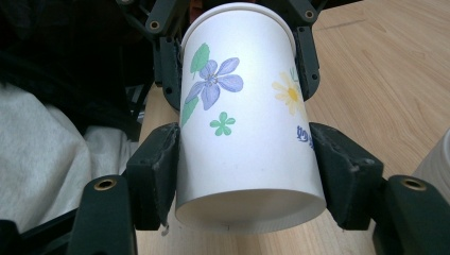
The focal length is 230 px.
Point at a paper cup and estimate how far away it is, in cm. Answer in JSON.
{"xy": [248, 185], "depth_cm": 6.4}
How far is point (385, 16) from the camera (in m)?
0.40
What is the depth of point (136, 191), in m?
0.07
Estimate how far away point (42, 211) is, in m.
0.21
